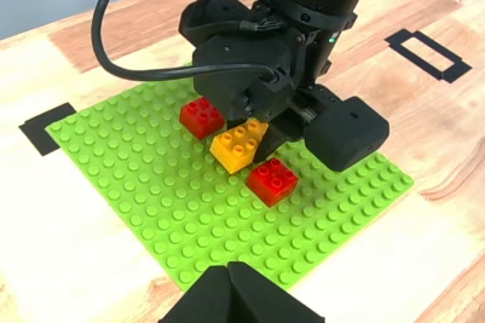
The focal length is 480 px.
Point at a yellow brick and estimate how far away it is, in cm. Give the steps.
Location: (235, 148)
Edge pixels: (234, 128), (251, 162)
Size in pixels = sqrt((251 - 234)^2 + (162 - 128)^2) = 38 px
Actual size: about 3.4 cm
Depth = focal length * actual size / size in pixels = 480 * 3.4 / 38 = 42.9 cm
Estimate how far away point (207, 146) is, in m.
0.457
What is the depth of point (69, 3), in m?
1.166
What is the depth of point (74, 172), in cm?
42.2
